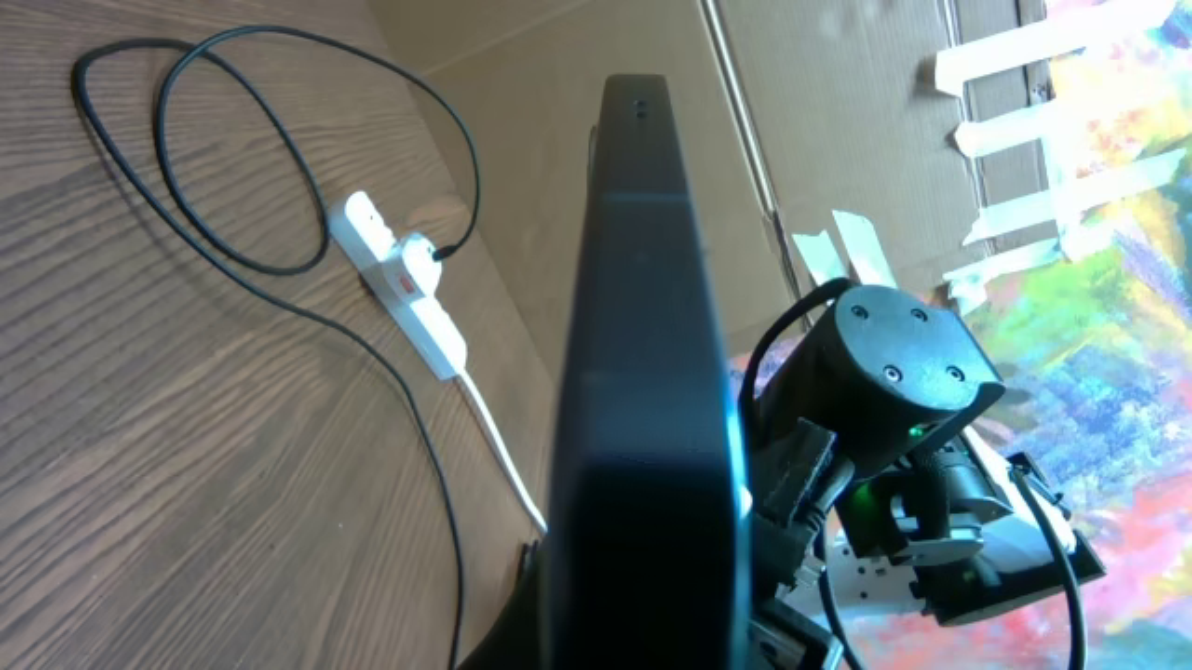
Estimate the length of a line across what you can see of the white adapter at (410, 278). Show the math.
True size ≈ 20.2 cm
Edge pixels: (351, 196), (466, 356)
Apparent size = √((466 − 351)² + (356 − 196)²) = 197 px
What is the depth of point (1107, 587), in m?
1.209
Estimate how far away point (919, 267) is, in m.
0.962
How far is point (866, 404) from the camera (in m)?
0.200
